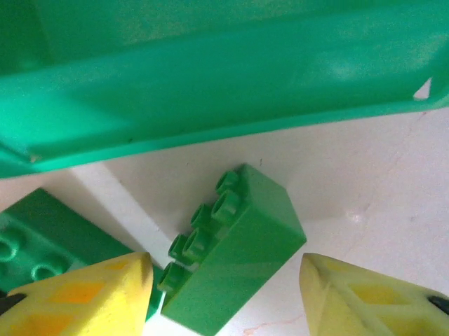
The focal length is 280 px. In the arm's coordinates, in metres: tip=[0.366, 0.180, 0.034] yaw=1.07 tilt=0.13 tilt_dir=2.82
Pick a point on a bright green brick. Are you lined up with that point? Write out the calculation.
Bright green brick: at (238, 232)
Where the gripper would land: (227, 266)
Error right in the picture: about 0.004 m
Error up in the picture: about 0.023 m
Picture right, in the arm's axes = (cos(yaw), sin(yaw)) = (cos(1.07), sin(1.07)) = (0.480, 0.877)
Picture up, in the arm's axes = (-sin(yaw), cos(yaw)) = (-0.877, 0.480)
Move = error right * picture right + error up * picture up = 0.004 * (0.480, 0.877) + 0.023 * (-0.877, 0.480) = (-0.018, 0.015) m
New position = tip + move = (0.366, 0.180) + (-0.018, 0.015) = (0.348, 0.195) m
Length of the move = sqrt((-0.018)^2 + 0.015^2) = 0.023 m
Lined up (within 0.02 m)? 0.023 >= 0.02, so no
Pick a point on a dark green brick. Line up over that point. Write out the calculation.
Dark green brick: at (35, 241)
Where the gripper would land: (227, 266)
Error right in the picture: about -0.064 m
Error up in the picture: about 0.009 m
Picture right, in the arm's axes = (cos(yaw), sin(yaw)) = (cos(1.07), sin(1.07)) = (0.480, 0.877)
Picture up, in the arm's axes = (-sin(yaw), cos(yaw)) = (-0.877, 0.480)
Move = error right * picture right + error up * picture up = -0.064 * (0.480, 0.877) + 0.009 * (-0.877, 0.480) = (-0.039, -0.052) m
New position = tip + move = (0.366, 0.180) + (-0.039, -0.052) = (0.327, 0.128) m
Length of the move = sqrt((-0.039)^2 + (-0.052)^2) = 0.065 m
Lined up to begin with (within 0.02 m)? 0.065 >= 0.02, so no
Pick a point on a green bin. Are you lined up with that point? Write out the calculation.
Green bin: at (211, 92)
Where the gripper would land: (227, 266)
Error right in the picture: about -0.003 m
Error up in the picture: about 0.059 m
Picture right, in the arm's axes = (cos(yaw), sin(yaw)) = (cos(1.07), sin(1.07)) = (0.480, 0.877)
Picture up, in the arm's axes = (-sin(yaw), cos(yaw)) = (-0.877, 0.480)
Move = error right * picture right + error up * picture up = -0.003 * (0.480, 0.877) + 0.059 * (-0.877, 0.480) = (-0.053, 0.026) m
New position = tip + move = (0.366, 0.180) + (-0.053, 0.026) = (0.313, 0.206) m
Length of the move = sqrt((-0.053)^2 + 0.026^2) = 0.059 m
Lined up (within 0.02 m)? 0.059 >= 0.02, so no
